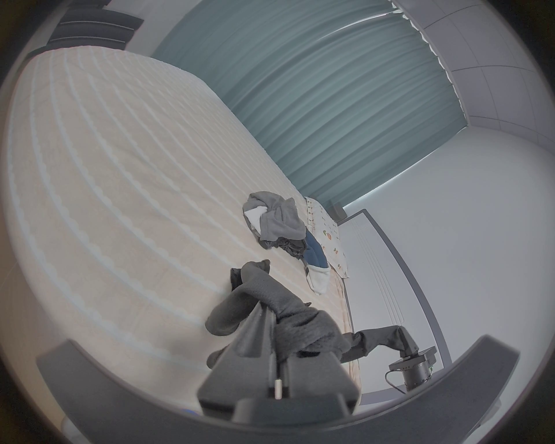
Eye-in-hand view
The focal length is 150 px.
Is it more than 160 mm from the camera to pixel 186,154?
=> yep
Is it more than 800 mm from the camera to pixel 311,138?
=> yep
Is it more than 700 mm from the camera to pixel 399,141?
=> yep
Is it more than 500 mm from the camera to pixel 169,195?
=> nope
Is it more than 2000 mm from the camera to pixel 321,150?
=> nope
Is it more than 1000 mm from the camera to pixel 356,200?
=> yep
